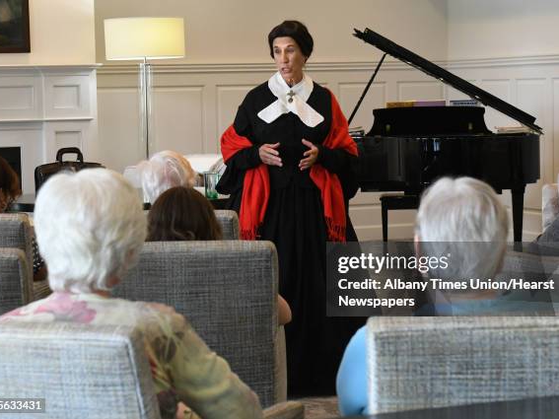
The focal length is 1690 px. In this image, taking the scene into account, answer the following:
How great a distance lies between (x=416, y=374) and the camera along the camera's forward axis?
222 cm

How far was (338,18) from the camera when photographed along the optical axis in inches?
525

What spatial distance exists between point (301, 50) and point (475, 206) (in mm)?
3724

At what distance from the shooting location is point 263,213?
6724 mm

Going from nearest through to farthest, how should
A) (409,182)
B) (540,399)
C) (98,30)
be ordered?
(540,399), (409,182), (98,30)

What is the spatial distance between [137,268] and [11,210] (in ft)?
9.71

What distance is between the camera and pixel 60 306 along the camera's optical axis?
2.65 metres

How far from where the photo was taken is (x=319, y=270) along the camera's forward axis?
6706 mm

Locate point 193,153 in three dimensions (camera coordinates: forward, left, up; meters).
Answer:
(12.74, 0.65, 0.42)

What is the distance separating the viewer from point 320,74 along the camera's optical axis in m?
13.2

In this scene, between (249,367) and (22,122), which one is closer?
(249,367)

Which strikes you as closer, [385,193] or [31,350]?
[31,350]

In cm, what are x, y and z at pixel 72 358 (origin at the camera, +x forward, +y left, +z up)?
(228, 28, -20)

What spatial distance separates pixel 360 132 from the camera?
10.5 m

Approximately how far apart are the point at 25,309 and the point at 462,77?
36.6 ft

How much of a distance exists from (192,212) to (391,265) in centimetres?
455

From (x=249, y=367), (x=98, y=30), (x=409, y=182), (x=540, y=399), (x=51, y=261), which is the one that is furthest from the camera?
(x=98, y=30)

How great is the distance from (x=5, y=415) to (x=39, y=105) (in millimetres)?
8746

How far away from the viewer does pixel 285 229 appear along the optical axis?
6725 millimetres

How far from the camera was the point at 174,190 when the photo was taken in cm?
426

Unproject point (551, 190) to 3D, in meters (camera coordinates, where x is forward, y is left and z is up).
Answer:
(8.74, -1.40, 0.10)

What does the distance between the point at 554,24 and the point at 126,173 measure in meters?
3.60

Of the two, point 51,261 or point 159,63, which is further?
point 159,63
